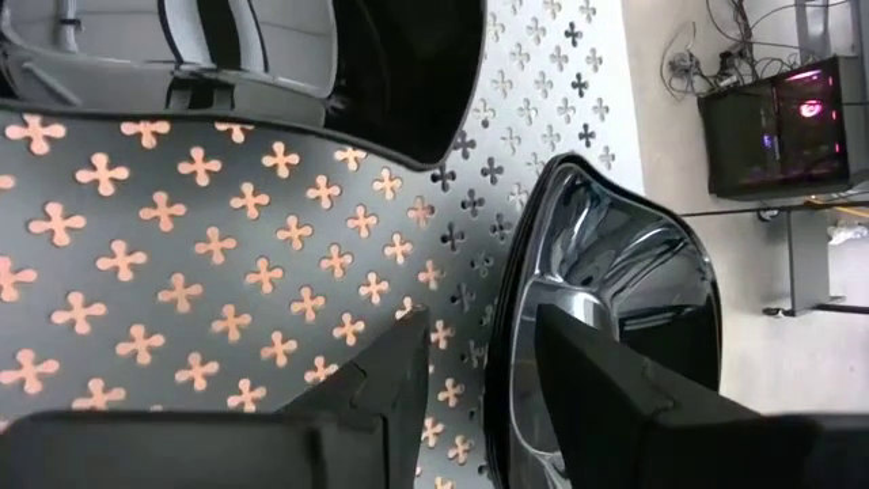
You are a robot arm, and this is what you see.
For this frame, decide whether the end effector is aligned with the glossy black oblong mini plate at (350, 69) to within 3 cm.
(A) Yes
(B) No
B
